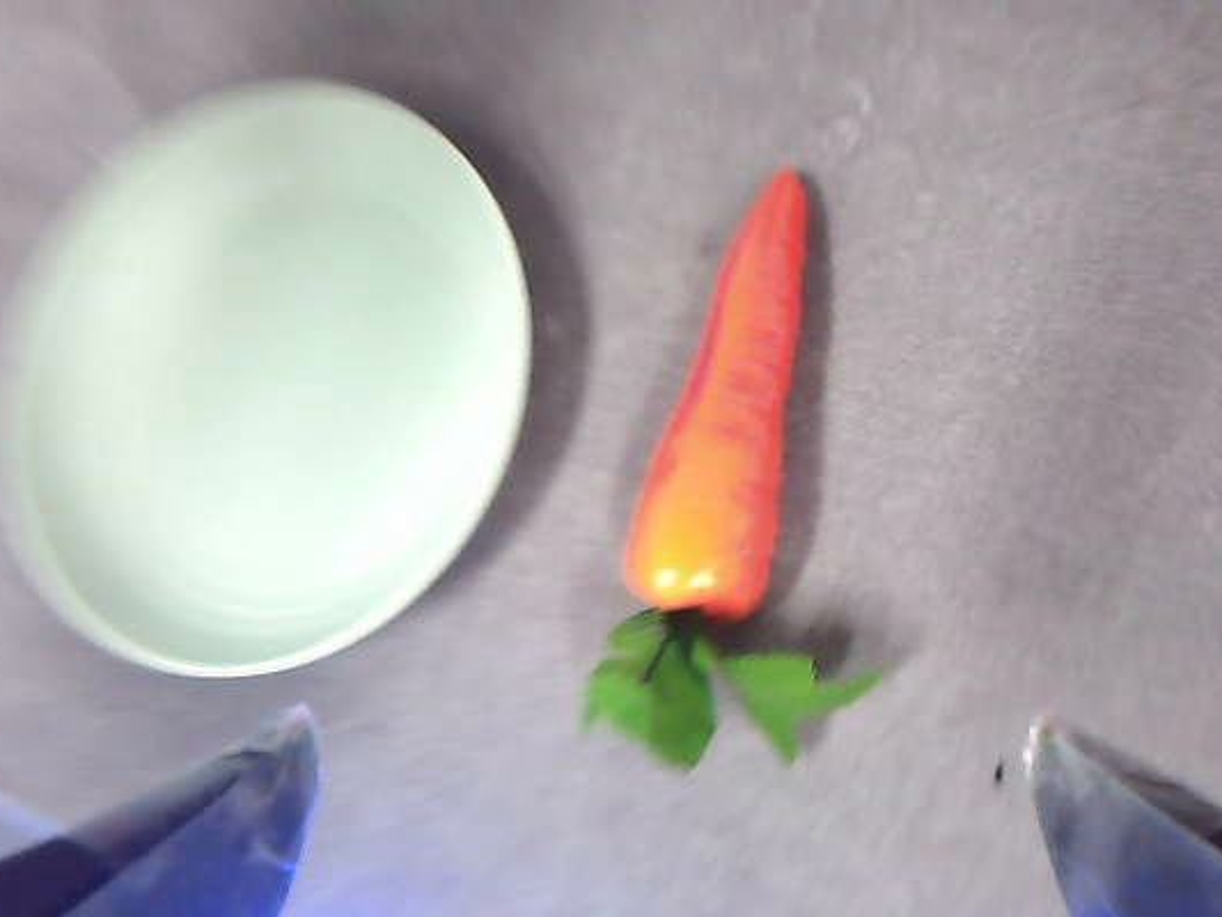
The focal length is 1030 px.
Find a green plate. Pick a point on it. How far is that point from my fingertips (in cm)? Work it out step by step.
Where the fingertips would meet: at (679, 746), depth ≈ 13.4 cm
Green plate: at (262, 370), depth ≈ 36.5 cm
Forward = object depth - fingertip depth = 36.5 - 13.4 = 23.1 cm
Right of the fingertips ≈ -14.7 cm
Down from the fingertips ≈ -8.8 cm
Straight-line distance = √(forward² + right² + down²) = √(23.1² + (-14.7)² + (-8.8)²) = 28.8 cm
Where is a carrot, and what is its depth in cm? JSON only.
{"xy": [725, 413], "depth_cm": 28.9}
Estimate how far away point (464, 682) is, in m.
0.33
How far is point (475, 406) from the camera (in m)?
0.34
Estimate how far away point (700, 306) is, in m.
0.33
